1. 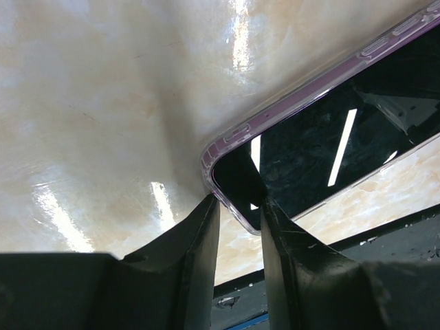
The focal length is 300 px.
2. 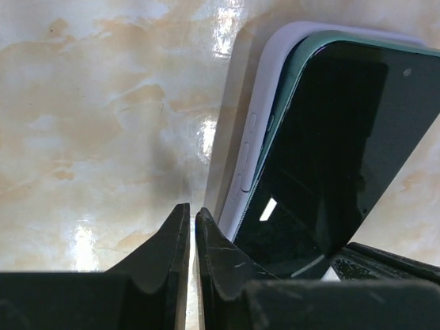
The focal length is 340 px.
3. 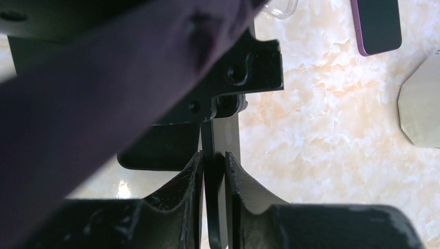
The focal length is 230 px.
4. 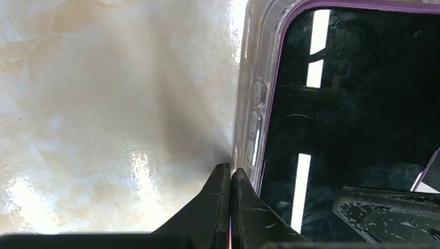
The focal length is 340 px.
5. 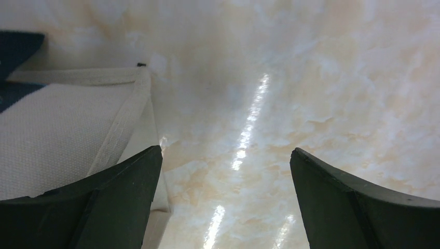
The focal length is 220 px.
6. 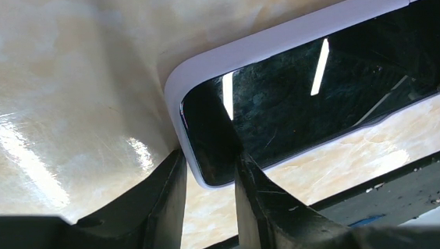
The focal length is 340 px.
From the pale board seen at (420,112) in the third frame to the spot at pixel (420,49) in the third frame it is 109 millimetres.
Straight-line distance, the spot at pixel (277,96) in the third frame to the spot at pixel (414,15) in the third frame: 257 millimetres.
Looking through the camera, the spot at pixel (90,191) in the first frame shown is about 126 millimetres away.
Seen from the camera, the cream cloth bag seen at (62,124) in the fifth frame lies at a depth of 115 millimetres.
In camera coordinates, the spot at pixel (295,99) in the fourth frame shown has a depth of 122 millimetres.
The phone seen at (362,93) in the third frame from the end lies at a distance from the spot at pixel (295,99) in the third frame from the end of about 24 millimetres.
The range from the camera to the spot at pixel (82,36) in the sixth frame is 94 millimetres.
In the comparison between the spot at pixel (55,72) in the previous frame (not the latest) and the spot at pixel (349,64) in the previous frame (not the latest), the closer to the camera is the spot at pixel (55,72) in the previous frame (not the latest).
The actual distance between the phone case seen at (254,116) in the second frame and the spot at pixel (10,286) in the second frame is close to 107 millimetres.
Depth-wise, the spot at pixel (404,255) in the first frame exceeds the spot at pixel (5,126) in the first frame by 185 millimetres.
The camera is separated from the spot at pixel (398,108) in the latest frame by 174 millimetres.
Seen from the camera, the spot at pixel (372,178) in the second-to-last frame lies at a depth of 260 millimetres.
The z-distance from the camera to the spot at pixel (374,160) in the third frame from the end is 135 millimetres.
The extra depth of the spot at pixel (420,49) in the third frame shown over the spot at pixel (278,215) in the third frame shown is 294 millimetres.
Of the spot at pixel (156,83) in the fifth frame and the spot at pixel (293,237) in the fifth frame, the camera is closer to the spot at pixel (156,83) in the fifth frame.
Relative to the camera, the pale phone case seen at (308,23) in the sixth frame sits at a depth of 115 millimetres.
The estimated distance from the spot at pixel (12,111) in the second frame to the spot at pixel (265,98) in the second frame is 88 millimetres.
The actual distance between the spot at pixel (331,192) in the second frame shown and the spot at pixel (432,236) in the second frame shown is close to 133 millimetres.
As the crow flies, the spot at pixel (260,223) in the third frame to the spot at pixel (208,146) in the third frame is 81 millimetres.
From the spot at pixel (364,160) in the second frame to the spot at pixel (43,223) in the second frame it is 138 millimetres.
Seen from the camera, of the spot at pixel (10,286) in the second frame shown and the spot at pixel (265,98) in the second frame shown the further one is the spot at pixel (265,98) in the second frame shown.
